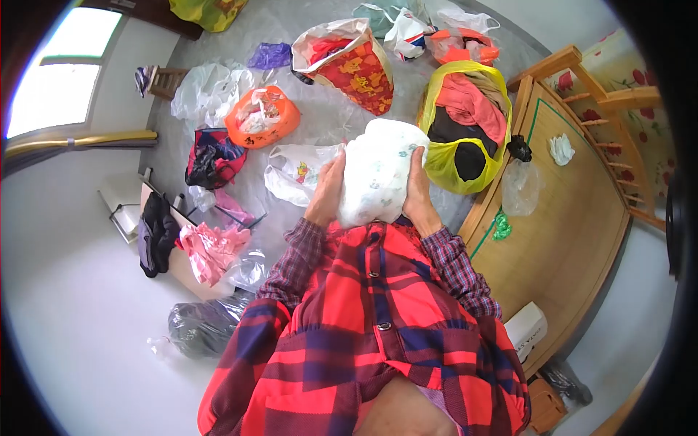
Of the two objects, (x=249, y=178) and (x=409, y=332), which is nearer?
(x=409, y=332)

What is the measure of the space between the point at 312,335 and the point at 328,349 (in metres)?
0.022

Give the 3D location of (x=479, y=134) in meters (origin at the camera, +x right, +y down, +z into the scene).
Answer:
(0.464, -0.302, 0.605)

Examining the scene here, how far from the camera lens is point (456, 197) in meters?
1.141

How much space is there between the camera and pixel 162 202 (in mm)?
871

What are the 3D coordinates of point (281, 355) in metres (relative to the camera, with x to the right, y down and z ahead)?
(-0.058, 0.130, 0.189)

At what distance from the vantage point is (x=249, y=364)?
0.179 metres

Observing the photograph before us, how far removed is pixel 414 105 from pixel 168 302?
5.951 ft

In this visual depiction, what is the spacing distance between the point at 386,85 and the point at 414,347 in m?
1.014

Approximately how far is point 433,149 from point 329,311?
0.606 meters

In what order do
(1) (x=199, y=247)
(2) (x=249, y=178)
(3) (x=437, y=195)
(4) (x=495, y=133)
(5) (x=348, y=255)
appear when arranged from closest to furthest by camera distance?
1. (5) (x=348, y=255)
2. (4) (x=495, y=133)
3. (1) (x=199, y=247)
4. (3) (x=437, y=195)
5. (2) (x=249, y=178)

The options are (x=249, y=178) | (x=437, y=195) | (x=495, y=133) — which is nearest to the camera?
(x=495, y=133)

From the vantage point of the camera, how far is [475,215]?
876mm

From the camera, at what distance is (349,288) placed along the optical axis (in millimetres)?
269

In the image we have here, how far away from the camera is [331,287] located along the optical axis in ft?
0.850

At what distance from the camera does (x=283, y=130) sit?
3.523 feet

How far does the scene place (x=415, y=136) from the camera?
0.354 m

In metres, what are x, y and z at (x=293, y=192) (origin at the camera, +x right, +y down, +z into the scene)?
(-0.233, -0.156, 1.090)

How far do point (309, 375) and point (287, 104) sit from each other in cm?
108.7

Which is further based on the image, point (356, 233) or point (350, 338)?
point (356, 233)

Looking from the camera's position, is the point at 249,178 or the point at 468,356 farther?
the point at 249,178

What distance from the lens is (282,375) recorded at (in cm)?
16.8

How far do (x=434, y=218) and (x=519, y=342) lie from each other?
105.3cm
